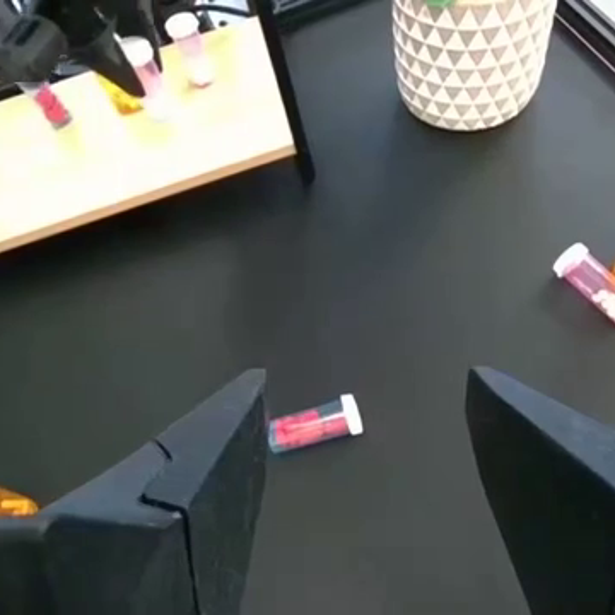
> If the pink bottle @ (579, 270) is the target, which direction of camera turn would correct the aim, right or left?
right
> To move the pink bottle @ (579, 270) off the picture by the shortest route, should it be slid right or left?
right
